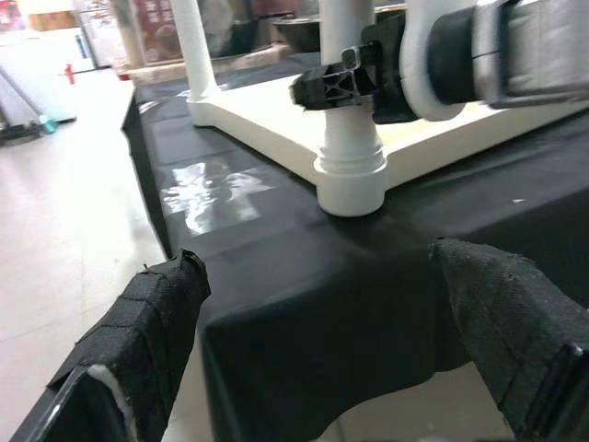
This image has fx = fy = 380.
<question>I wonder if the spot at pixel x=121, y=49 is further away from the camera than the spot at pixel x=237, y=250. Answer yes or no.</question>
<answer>Yes.</answer>
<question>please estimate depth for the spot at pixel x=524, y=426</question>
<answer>About 6.7 centimeters.</answer>
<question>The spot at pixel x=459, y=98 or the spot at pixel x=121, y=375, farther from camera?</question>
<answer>That would be the spot at pixel x=459, y=98.</answer>
